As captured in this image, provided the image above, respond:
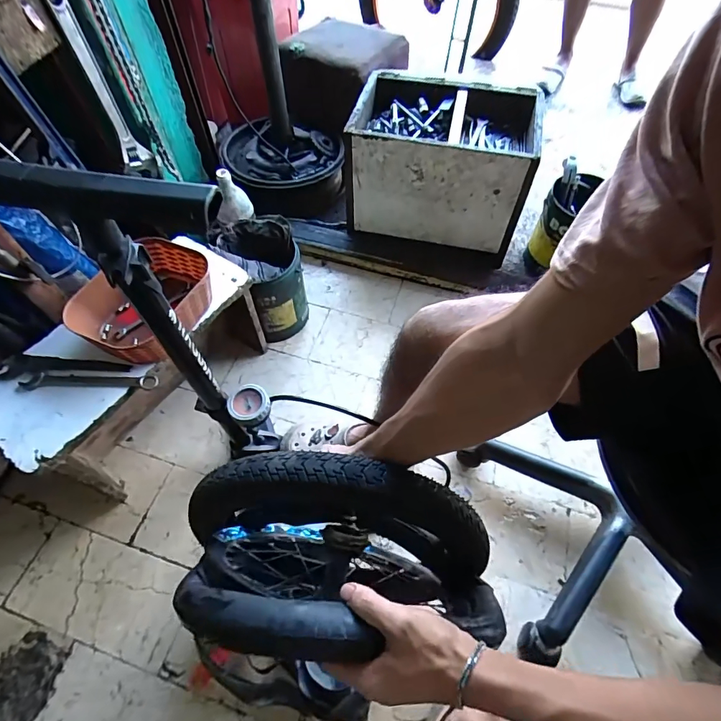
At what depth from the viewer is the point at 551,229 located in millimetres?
966

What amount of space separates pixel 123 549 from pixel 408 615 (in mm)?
638

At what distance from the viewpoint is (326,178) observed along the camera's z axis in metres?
1.177

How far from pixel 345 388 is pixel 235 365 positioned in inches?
10.10

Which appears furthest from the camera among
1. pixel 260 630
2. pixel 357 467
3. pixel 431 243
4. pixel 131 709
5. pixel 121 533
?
pixel 431 243

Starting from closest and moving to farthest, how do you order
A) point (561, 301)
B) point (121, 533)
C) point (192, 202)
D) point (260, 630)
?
1. point (561, 301)
2. point (192, 202)
3. point (260, 630)
4. point (121, 533)

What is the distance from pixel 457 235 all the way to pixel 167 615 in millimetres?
983

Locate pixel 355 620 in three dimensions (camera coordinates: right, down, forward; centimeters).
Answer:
(-0.3, 20.9, 34.1)

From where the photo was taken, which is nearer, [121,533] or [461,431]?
[461,431]

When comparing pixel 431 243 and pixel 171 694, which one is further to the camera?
pixel 431 243

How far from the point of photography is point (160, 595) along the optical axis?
2.366 ft

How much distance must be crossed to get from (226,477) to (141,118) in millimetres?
636

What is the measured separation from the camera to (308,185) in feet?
3.814

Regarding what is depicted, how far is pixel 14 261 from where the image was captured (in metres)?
0.587

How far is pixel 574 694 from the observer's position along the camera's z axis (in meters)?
0.289

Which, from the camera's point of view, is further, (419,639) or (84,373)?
(84,373)

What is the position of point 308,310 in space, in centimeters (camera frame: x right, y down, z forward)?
(-12.3, -12.0, 101.2)

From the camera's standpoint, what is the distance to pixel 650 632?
0.688 metres

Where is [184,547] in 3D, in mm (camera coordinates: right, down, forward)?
(-313, 333, 760)

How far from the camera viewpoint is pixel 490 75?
1.994 metres

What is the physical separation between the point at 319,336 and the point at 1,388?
575 mm

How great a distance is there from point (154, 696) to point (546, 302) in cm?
79.3

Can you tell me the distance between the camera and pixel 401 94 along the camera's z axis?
1.014 m
